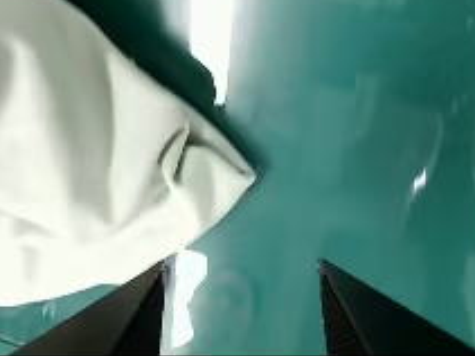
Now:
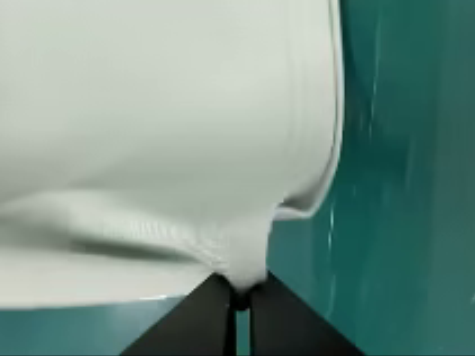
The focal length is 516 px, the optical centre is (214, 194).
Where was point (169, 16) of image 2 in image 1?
out of view
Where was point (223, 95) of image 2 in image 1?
out of view
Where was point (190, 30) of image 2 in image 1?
out of view
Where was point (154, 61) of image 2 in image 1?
out of view
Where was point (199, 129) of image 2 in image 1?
out of view
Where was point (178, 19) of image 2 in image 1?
out of view
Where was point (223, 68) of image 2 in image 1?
out of view
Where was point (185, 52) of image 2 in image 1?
out of view
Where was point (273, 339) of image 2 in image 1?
on the gripper
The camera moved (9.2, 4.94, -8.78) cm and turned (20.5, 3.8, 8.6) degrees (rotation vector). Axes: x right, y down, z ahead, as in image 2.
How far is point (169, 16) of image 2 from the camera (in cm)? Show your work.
Match in image 1: out of view, so can't triangulate
Depth ≈ 24.2 cm
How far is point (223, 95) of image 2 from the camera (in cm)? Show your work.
Match in image 1: out of view, so can't triangulate
Depth ≈ 24.4 cm
